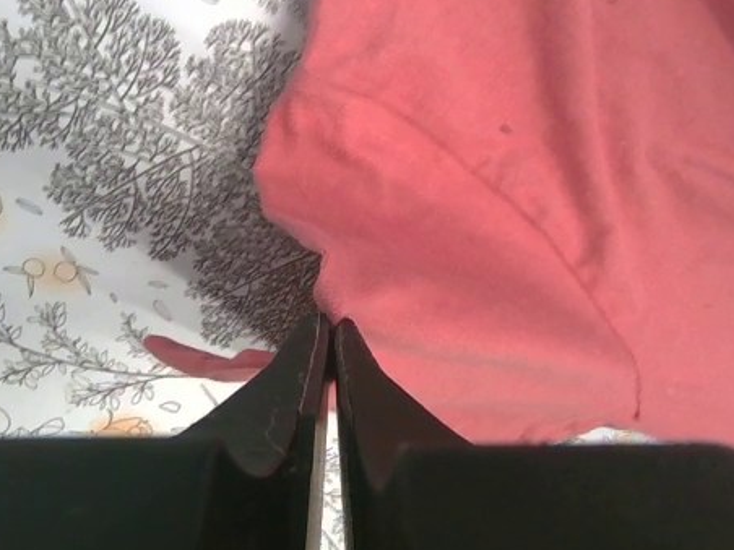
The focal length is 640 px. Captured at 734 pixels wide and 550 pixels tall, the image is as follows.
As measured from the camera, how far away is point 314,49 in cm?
18.4

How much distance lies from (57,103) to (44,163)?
18 mm

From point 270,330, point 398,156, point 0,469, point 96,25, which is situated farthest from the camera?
point 270,330

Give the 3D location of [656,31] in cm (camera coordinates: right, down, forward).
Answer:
(10.5, -8.8, 23.1)

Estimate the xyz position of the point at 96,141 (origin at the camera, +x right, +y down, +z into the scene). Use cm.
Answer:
(-7.8, -3.9, 17.9)

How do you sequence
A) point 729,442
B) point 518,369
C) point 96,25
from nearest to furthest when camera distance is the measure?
point 96,25 < point 518,369 < point 729,442

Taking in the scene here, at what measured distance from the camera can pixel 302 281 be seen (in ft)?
0.735

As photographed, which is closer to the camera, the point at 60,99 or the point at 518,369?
the point at 60,99

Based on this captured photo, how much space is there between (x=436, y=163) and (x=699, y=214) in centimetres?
13.2

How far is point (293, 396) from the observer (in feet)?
0.308

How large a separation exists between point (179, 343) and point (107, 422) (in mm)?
38

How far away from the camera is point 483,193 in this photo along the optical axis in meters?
0.225

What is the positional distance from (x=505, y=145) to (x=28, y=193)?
15.5cm

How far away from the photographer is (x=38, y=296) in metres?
0.191

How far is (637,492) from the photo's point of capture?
3.2 centimetres

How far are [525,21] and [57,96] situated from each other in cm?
14.7

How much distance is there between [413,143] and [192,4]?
80 mm

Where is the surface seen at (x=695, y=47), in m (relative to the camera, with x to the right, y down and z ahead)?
(0.122, -0.085, 0.239)

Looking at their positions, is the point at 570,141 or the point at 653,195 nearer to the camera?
the point at 570,141

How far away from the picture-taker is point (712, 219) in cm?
27.7

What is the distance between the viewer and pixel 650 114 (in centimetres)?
24.4

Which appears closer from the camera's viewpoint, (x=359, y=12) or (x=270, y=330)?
(x=359, y=12)

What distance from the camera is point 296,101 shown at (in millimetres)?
186
